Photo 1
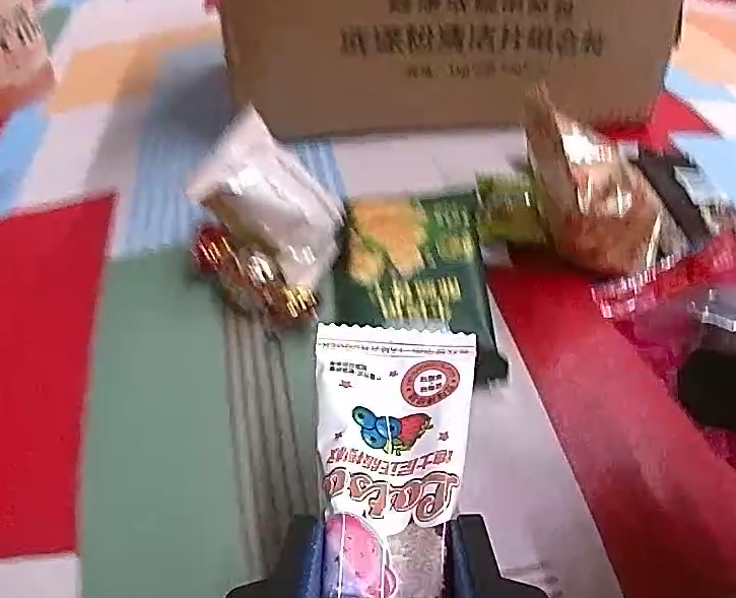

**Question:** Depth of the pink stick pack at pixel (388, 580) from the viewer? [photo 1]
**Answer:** 4.3 inches

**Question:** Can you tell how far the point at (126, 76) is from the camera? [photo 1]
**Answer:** 15.6 inches

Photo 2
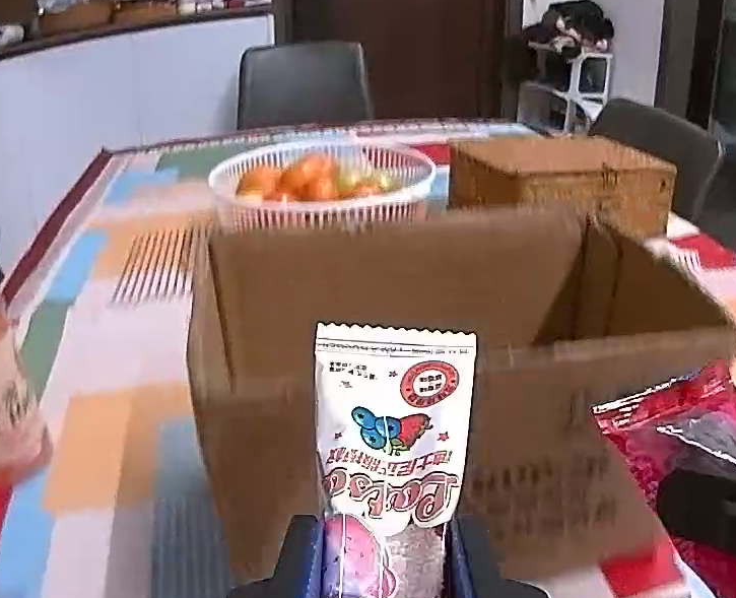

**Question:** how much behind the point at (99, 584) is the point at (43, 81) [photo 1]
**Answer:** 9.3 inches

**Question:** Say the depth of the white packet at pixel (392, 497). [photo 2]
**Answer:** 4.7 inches

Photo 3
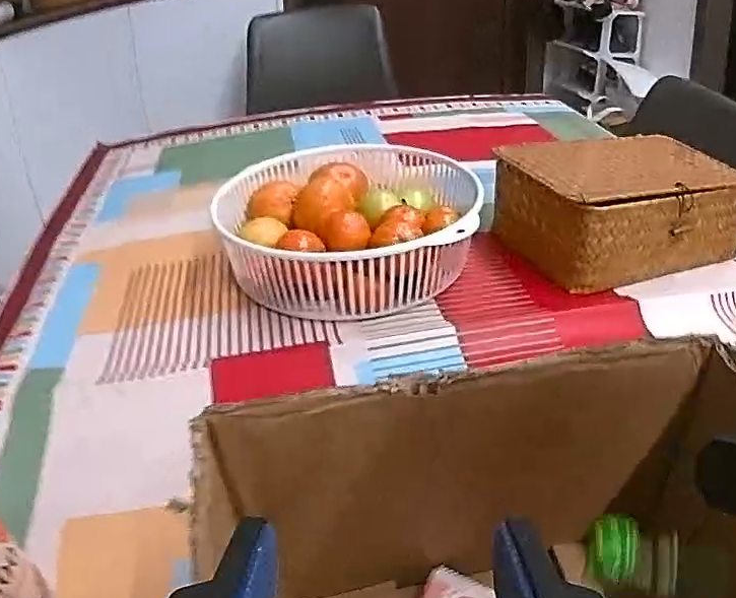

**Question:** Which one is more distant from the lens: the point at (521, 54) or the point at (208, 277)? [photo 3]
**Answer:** The point at (521, 54)

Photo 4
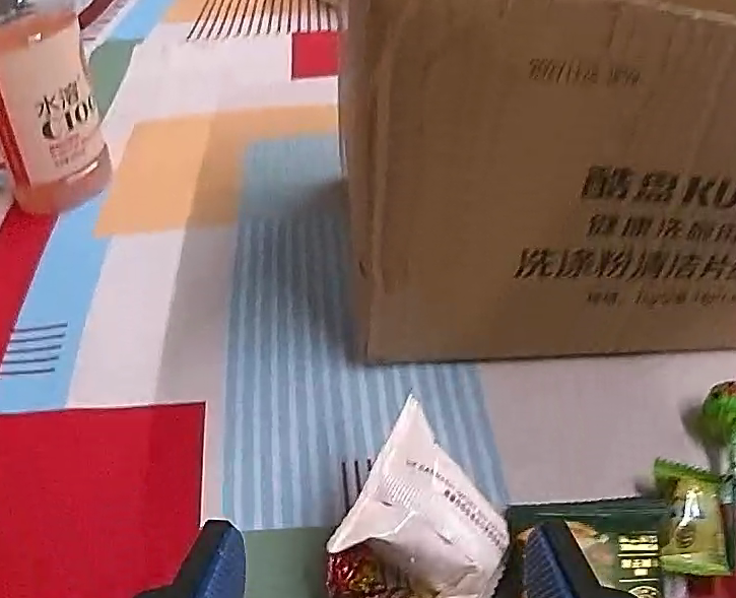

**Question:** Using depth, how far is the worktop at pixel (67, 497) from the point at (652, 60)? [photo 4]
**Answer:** 9.3 inches

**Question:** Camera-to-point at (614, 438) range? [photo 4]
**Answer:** 8.7 inches

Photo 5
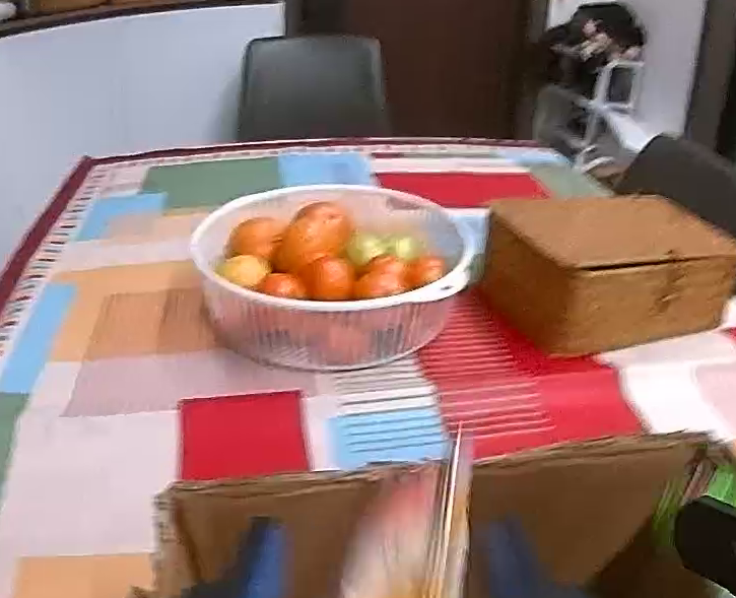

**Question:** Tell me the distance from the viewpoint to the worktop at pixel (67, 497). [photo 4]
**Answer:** 7.8 inches

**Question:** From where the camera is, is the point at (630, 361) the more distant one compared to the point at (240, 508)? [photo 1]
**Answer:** Yes

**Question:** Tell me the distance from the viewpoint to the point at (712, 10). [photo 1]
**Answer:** 22.3 inches

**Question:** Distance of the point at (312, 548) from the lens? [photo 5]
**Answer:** 9.0 inches

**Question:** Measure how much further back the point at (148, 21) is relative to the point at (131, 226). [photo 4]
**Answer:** 9.6 inches

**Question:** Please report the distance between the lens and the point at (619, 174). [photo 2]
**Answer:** 26.1 inches

